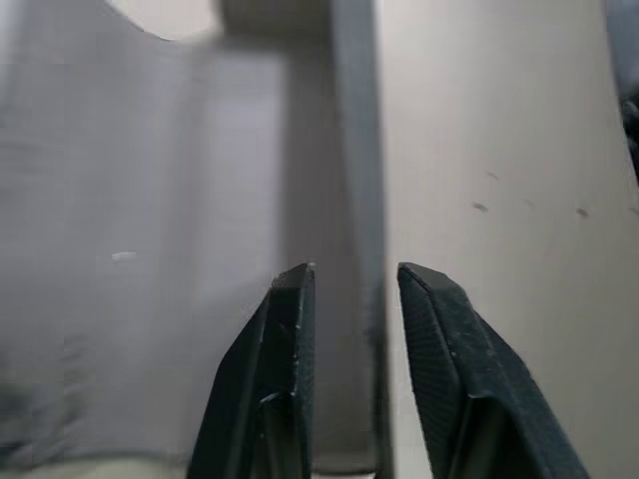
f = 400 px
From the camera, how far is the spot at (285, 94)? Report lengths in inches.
I'd estimate 5.8 in.
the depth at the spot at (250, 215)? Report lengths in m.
The depth is 0.136 m.
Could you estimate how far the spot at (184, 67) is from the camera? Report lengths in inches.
I'd estimate 6.0 in.
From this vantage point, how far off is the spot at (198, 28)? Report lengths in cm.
It's about 15.7 cm away.
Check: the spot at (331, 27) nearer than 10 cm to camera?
No
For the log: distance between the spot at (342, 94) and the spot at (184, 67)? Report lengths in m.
About 0.063 m apart.
